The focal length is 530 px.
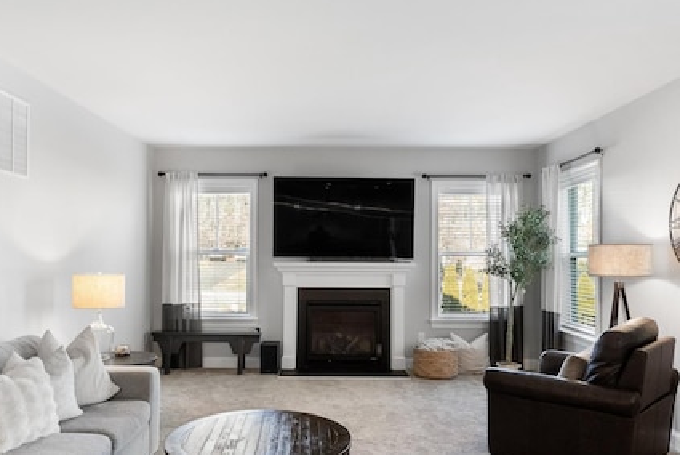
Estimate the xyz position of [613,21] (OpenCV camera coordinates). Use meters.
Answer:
(1.47, -1.10, 2.96)

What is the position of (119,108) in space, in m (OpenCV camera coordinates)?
(-1.93, -1.03, 4.59)

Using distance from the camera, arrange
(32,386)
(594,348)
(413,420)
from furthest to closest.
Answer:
(413,420) → (594,348) → (32,386)

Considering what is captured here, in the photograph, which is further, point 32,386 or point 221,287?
point 221,287

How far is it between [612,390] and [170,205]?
4823 millimetres

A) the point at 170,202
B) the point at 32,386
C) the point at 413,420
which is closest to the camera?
the point at 32,386

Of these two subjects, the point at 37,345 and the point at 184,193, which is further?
the point at 184,193

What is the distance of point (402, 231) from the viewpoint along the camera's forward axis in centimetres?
615

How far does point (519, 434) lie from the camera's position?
3320mm

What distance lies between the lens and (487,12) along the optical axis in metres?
2.83

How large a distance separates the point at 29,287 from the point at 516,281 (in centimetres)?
457

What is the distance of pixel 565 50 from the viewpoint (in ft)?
11.0

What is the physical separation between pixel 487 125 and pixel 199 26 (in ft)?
10.4

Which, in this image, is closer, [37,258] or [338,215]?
[37,258]

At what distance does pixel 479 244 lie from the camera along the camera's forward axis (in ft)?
20.8

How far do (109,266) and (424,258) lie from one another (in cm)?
348

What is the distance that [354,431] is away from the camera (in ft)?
12.9

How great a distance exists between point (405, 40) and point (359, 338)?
376 cm

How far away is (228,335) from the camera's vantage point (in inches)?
227

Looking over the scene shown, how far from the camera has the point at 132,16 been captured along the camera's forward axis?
284 cm

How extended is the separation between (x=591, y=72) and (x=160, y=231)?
15.4ft

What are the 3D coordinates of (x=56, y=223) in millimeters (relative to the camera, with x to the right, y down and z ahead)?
(-2189, -27, 4002)

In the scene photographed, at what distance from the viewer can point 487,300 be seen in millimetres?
6302
